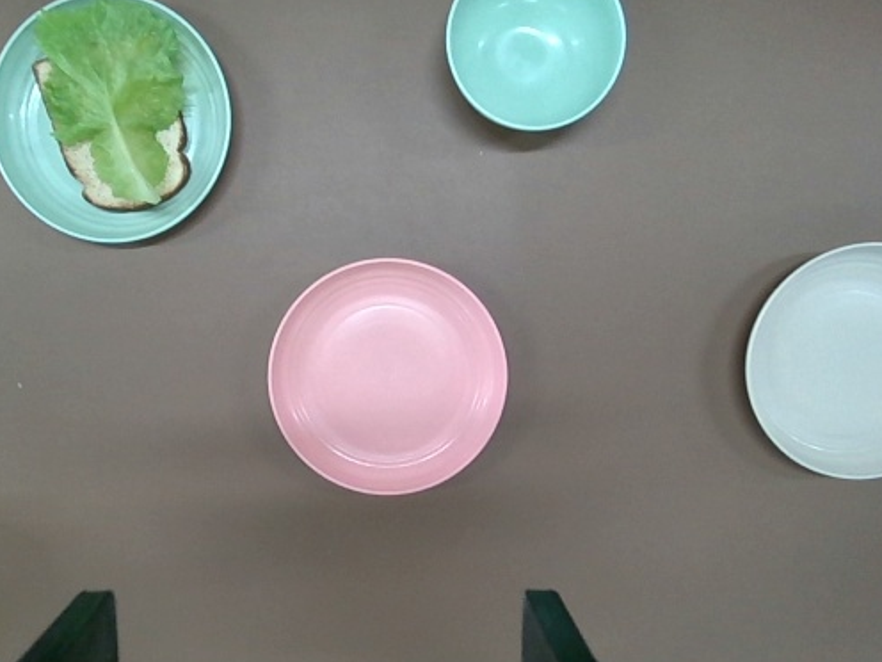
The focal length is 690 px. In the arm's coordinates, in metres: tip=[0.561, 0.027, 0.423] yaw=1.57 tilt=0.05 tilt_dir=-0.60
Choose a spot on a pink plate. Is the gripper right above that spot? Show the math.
Pink plate: at (388, 355)
Spot straight below the gripper: (368, 351)
Offset right in the picture ≈ 0.017 m
Offset up in the picture ≈ -0.003 m
Picture right, in the arm's axes = (cos(yaw), sin(yaw)) = (cos(1.57), sin(1.57)) = (0.001, 1.000)
Picture up, in the arm's axes = (-sin(yaw), cos(yaw)) = (-1.000, 0.001)
Move = offset right × picture right + offset up × picture up = 0.017 × (0.001, 1.000) + (-0.003) × (-1.000, 0.001) = (0.003, 0.017) m
Goal = tip + move = (0.561, 0.027) + (0.003, 0.017) = (0.564, 0.044) m
Length of the move = √(0.003² + 0.017²) = 0.017 m
Lined up (within 0.02 m)? 0.017 < 0.02, so yes
